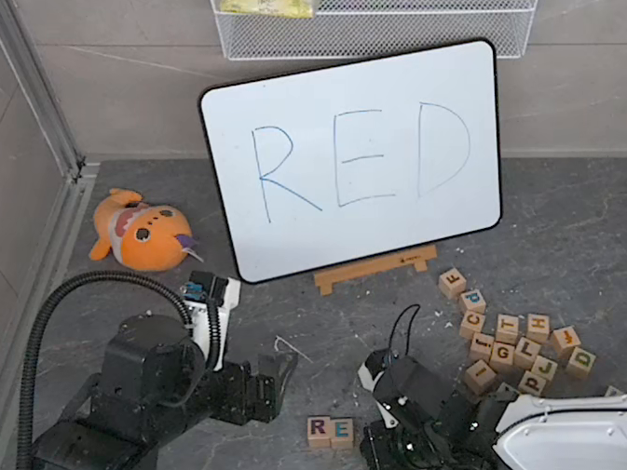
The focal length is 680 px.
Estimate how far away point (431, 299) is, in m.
1.046
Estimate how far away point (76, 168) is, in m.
1.256
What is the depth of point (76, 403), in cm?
56.7
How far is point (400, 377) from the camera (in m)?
0.718
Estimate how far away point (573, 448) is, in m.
0.570
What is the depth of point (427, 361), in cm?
97.6
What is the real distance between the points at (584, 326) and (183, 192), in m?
0.701
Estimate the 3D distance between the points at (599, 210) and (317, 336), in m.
0.532
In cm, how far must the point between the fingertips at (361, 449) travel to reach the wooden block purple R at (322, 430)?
5.8
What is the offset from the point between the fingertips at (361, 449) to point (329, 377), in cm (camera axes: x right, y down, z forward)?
-4.6, -7.7, 7.4
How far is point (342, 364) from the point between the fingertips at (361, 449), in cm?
13.0
